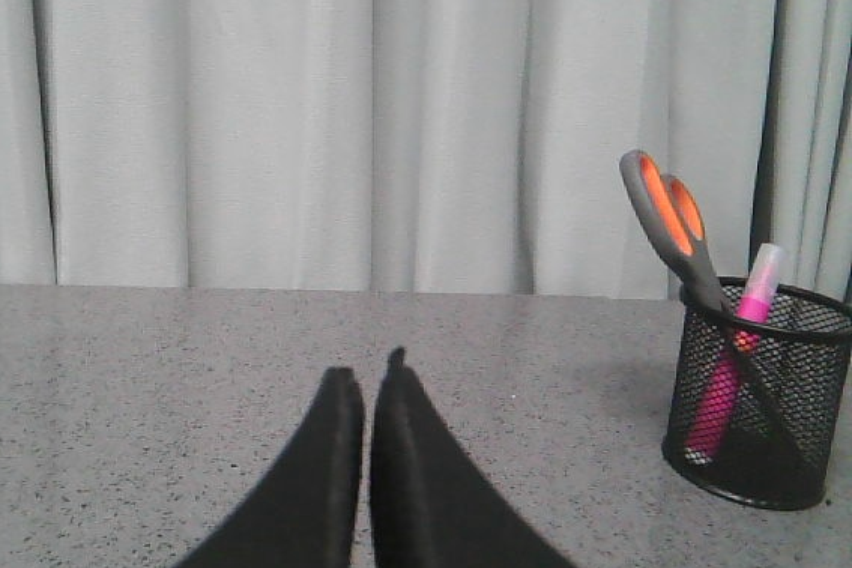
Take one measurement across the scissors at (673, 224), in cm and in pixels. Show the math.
Actual span ≈ 9.3 cm
Edges: (640, 151), (711, 308)
Apparent span = √((711 - 640)² + (308 - 151)²) = 172 px
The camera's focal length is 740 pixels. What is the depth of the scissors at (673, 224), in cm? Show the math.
Depth = focal length · actual span / apparent span = 740 · 9.3 / 172 = 40.0 cm
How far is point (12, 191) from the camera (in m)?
0.591
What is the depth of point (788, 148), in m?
0.692
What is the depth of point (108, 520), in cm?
33.5
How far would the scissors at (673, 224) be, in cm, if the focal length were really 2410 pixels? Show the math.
Depth = focal length · actual span / apparent span = 2410 · 9.3 / 172 = 130.3 cm
